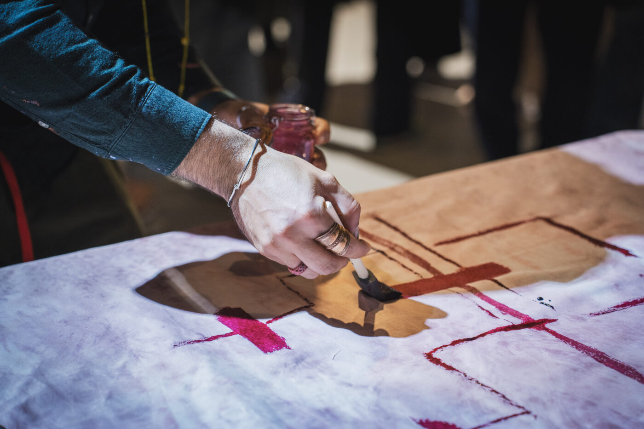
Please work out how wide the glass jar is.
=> 0.061 meters
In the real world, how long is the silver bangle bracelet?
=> 0.073 meters
